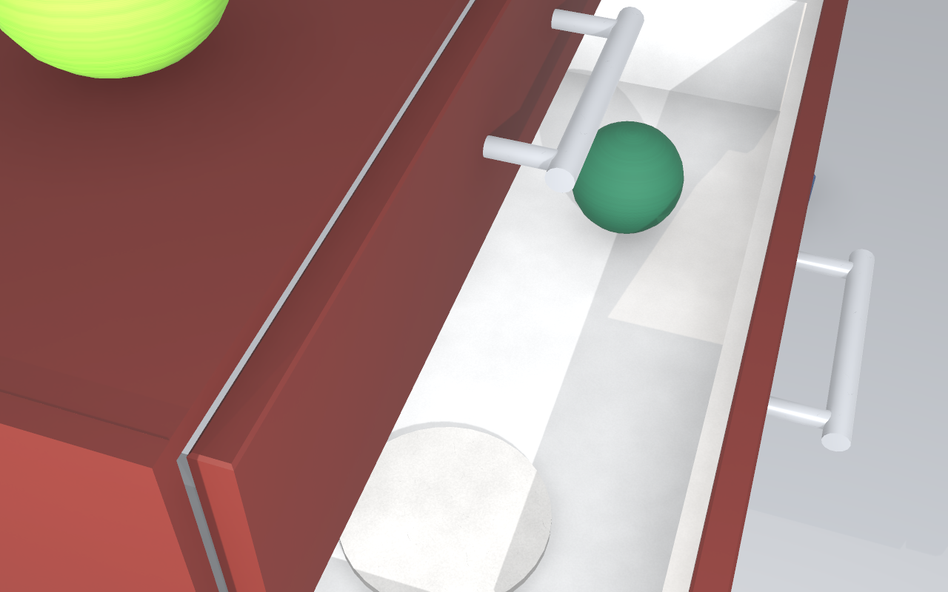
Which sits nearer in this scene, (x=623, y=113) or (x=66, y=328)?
(x=66, y=328)

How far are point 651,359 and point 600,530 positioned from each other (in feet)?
0.319

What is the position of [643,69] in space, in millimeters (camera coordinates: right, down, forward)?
(100, -134, 668)

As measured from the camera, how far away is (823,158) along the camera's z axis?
31.61 inches

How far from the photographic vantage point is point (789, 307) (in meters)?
0.701

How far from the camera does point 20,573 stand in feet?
1.004

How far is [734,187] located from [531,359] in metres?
0.167

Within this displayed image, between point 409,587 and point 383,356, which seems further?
point 409,587

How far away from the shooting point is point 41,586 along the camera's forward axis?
307 mm

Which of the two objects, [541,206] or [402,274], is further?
[541,206]

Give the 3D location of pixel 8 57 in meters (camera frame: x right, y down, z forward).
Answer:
(-0.144, -0.074, 0.348)

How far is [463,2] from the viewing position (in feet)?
1.240

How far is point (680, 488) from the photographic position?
18.66 inches

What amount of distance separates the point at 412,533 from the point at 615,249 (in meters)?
0.196

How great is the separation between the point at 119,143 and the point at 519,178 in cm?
32.3

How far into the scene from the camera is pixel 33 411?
0.250 metres

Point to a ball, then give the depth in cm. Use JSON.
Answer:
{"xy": [629, 177], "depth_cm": 54.3}

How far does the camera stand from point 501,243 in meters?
0.579
